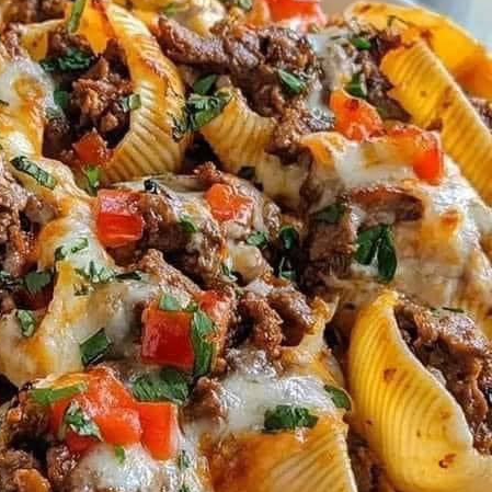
> The chopped parsley seen at <202, 342> — real length?
0.6 inches.
> please estimate depth for the chopped parsley seen at <202, 342>
16.9 inches.
